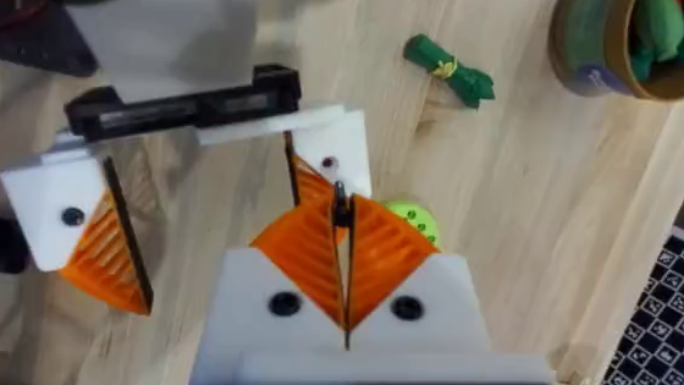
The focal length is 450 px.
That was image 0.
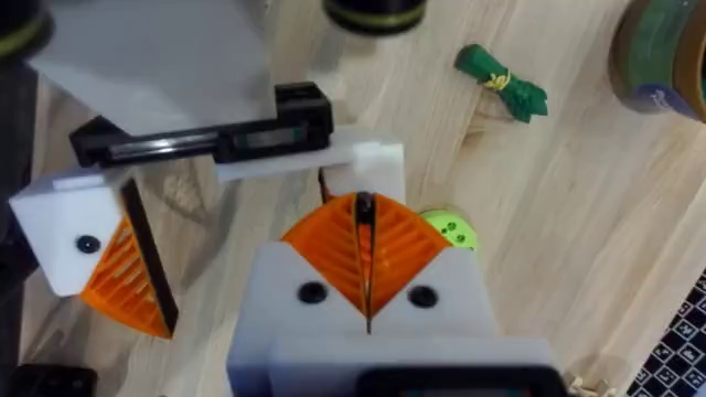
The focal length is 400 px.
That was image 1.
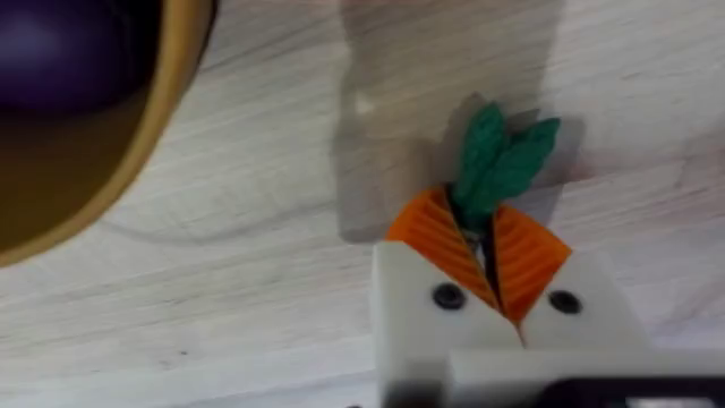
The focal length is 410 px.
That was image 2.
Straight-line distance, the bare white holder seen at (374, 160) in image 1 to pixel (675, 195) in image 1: 0.47 meters.
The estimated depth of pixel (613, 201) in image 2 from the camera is 0.20 meters.
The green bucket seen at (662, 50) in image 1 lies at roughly 0.34 meters from the camera.
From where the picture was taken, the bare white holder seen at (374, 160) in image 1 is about 0.20 meters away.
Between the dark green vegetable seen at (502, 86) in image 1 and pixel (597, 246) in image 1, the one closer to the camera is the dark green vegetable seen at (502, 86) in image 1.
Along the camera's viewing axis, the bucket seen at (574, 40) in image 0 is 0.43 meters out.
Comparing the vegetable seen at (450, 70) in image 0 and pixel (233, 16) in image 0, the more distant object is the vegetable seen at (450, 70) in image 0.
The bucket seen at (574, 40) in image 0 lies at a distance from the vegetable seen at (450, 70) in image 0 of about 0.13 meters.
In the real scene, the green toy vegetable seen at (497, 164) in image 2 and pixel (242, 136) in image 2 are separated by 0.11 meters, point to point.
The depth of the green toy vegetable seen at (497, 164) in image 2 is 0.18 meters.
